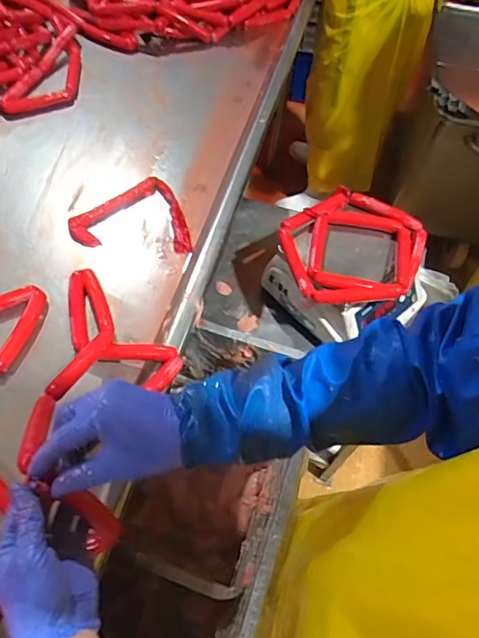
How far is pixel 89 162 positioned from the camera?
3.138ft

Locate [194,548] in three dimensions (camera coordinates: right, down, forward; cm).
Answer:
(-8.2, 41.9, 88.4)

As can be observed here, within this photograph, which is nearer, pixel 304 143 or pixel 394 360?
pixel 394 360

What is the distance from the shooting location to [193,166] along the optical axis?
991 millimetres

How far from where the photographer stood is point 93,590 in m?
0.420

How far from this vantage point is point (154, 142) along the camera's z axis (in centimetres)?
101.0

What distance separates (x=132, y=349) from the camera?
689 mm

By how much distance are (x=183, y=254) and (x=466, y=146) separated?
94.7 cm

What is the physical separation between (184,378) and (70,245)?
32.2 centimetres

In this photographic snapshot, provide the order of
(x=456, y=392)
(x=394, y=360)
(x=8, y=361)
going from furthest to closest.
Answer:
(x=8, y=361), (x=394, y=360), (x=456, y=392)

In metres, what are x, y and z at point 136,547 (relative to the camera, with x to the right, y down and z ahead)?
(-0.185, 0.410, 0.867)

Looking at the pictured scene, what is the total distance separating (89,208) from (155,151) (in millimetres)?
211

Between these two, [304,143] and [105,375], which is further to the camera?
[304,143]

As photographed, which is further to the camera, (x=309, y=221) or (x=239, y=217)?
(x=239, y=217)

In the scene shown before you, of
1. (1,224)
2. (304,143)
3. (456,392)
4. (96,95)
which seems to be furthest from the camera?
(304,143)

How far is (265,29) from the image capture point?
4.747 ft

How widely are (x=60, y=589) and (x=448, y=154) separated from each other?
1.412 meters

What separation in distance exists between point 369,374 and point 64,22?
118.1cm

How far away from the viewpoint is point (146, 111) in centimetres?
105.2

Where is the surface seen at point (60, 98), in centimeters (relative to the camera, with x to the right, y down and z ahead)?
(-38.3, -47.3, 103.6)

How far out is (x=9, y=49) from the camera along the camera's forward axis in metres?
1.064

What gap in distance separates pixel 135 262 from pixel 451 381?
58.1cm

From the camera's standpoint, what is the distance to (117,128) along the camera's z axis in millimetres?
1020
